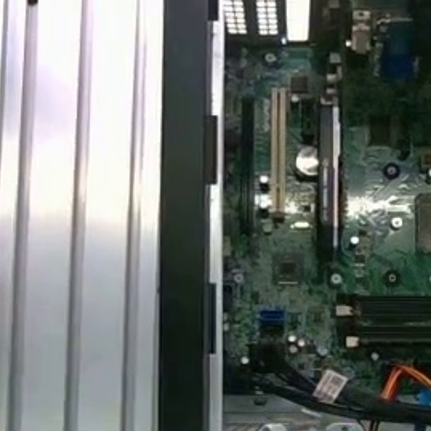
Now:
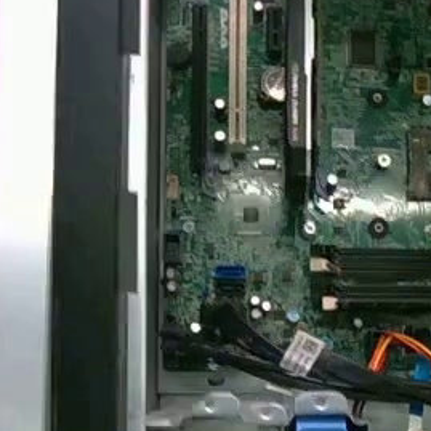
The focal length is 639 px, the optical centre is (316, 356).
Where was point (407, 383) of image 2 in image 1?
[413, 408]
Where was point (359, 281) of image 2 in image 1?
[376, 321]
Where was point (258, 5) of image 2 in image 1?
[295, 97]
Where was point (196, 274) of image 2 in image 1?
[244, 316]
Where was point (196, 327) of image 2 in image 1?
[245, 360]
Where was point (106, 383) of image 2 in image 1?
[196, 418]
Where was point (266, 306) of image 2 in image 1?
[301, 343]
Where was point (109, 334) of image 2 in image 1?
[198, 383]
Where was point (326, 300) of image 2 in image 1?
[349, 339]
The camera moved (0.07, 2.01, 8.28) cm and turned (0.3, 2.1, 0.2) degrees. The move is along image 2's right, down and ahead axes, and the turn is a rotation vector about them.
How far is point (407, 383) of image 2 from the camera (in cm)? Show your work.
Same point in image 1: (413, 408)
Lens distortion: small
Corrected for the turn = (413, 408) rotated by (-0.3, -2.1, -0.2) degrees = (389, 411)
Parallax in y = 411 - 383 = 28 px
Pixels from centre = 411 - 356 = 55 px
Depth = (focal length · move down - pixels from centre · move ahead) / parallax = (639 · 2.01 - 55 · 8.28) / 28 = (1284.39 - 455.4) / 28 = 828.99 / 28 = 29.6 cm
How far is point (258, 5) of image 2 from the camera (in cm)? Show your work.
Same point in image 1: (295, 97)
Lens distortion: small
Corrected for the turn = (295, 97) rotated by (-0.3, -2.1, -0.2) degrees = (271, 101)
Parallax in y = 101 - 5 = 96 px
Pixels from centre = 101 - 356 = -255 px
Depth = (focal length · move down - pixels from centre · move ahead) / parallax = (639 · 2.01 - (-255) · 8.28) / 96 = (1284.39 - (-2111.4)) / 96 = 3395.79 / 96 = 35.4 cm
